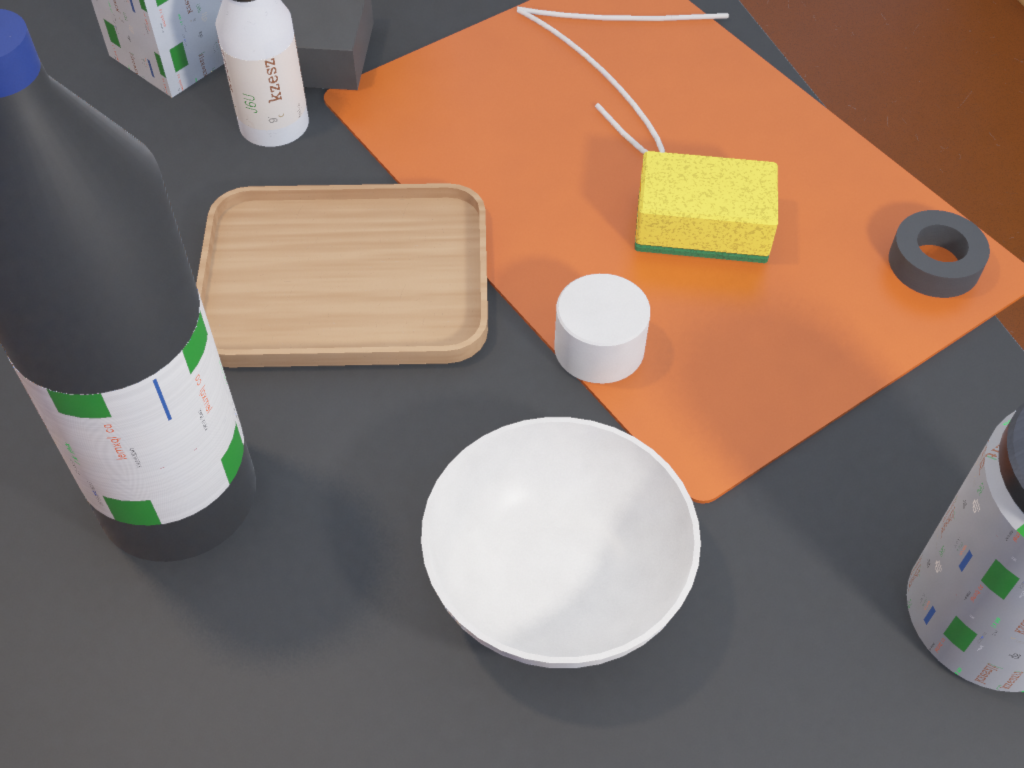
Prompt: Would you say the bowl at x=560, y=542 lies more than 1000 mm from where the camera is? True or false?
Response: false

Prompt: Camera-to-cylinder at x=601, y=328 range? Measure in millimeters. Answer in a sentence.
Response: From the viewpoint of this photo, the cylinder at x=601, y=328 is 692 mm away.

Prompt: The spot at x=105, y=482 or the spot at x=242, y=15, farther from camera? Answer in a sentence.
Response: In terms of distance to the camera, between the spot at x=105, y=482 and the spot at x=242, y=15 the larger belongs to the spot at x=242, y=15.

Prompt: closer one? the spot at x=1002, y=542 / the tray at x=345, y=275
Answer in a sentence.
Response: Weighing the spot at x=1002, y=542 against the tray at x=345, y=275 for camera distance, the nearer is the spot at x=1002, y=542.

